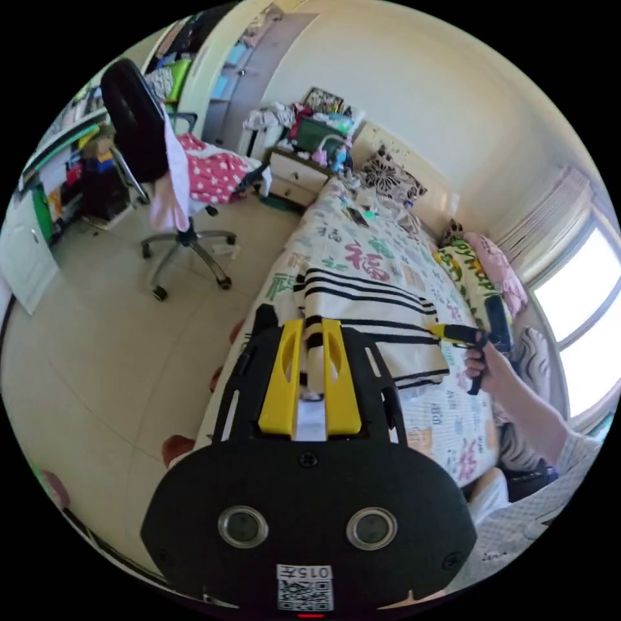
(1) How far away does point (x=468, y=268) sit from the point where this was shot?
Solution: approx. 109.2 cm
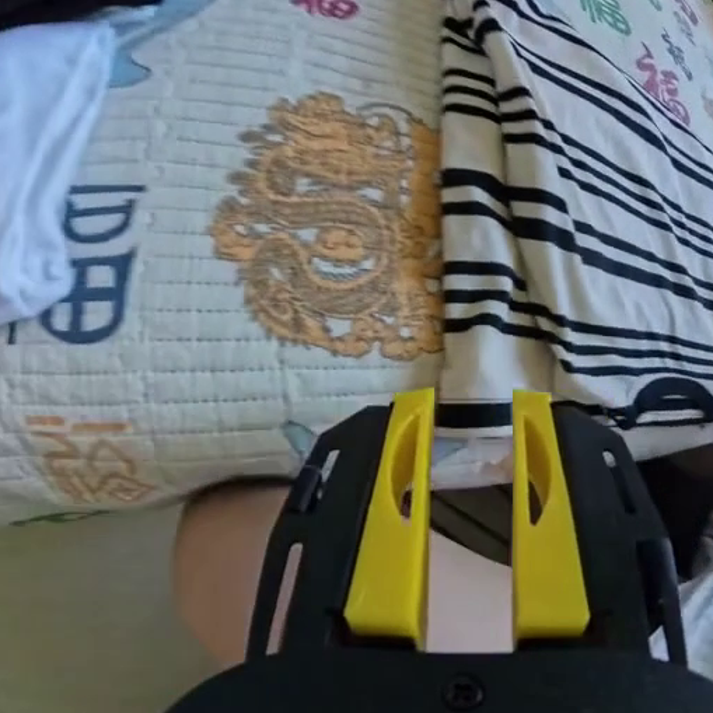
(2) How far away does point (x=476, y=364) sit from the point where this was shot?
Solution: approx. 19.1 cm
